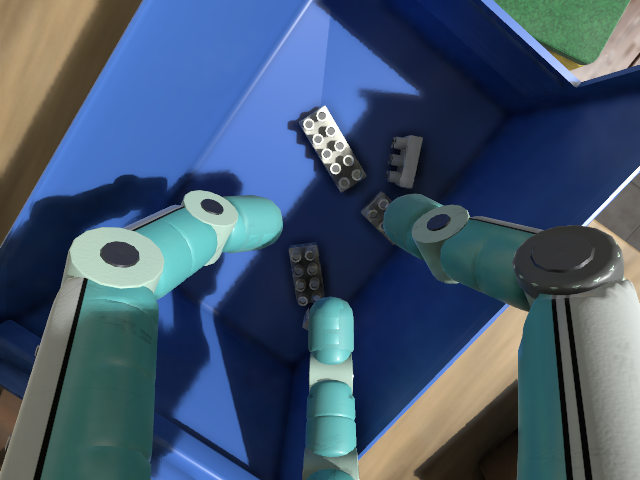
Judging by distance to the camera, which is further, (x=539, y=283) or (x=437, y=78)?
(x=437, y=78)

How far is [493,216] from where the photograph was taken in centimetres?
16.7

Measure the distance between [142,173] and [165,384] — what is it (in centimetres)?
10.5

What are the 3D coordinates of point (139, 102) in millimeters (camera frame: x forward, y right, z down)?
(135, -66, -50)

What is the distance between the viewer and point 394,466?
29.1 centimetres

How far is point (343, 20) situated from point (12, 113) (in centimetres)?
21.7

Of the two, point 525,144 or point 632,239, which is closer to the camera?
point 525,144

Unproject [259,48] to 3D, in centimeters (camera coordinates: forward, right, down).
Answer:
(20.1, -3.3, -10.5)

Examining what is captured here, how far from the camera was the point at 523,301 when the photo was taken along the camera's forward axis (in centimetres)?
7.9

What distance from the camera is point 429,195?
237 mm

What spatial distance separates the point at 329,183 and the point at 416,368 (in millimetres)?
132

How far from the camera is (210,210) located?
0.338ft

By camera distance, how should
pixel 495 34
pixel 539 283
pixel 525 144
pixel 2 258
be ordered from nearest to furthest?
pixel 539 283
pixel 2 258
pixel 495 34
pixel 525 144

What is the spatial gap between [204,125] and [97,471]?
0.618 feet

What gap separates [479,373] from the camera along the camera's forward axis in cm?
27.0

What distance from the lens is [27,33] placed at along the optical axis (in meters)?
0.225

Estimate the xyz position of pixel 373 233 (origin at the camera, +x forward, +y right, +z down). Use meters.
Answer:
(0.244, 0.035, -0.004)

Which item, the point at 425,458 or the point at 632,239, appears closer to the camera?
the point at 425,458

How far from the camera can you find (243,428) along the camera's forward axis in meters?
0.194

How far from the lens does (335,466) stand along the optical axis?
0.386 ft

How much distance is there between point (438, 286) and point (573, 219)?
0.062m

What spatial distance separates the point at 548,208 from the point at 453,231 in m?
0.066

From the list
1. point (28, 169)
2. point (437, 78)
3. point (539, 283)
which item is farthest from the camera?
point (28, 169)
